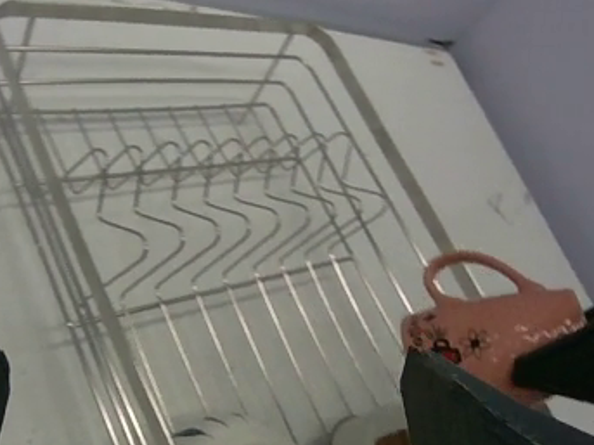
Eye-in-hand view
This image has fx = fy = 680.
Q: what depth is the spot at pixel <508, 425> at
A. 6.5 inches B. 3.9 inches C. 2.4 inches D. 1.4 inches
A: B
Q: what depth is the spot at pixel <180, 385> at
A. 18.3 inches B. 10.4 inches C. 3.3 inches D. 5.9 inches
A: A
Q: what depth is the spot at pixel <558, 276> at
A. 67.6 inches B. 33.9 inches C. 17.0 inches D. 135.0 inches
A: B
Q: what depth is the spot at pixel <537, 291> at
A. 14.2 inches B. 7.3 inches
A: A
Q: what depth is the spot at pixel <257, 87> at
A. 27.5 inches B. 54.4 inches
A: A
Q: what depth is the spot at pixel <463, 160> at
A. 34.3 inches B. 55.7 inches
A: A
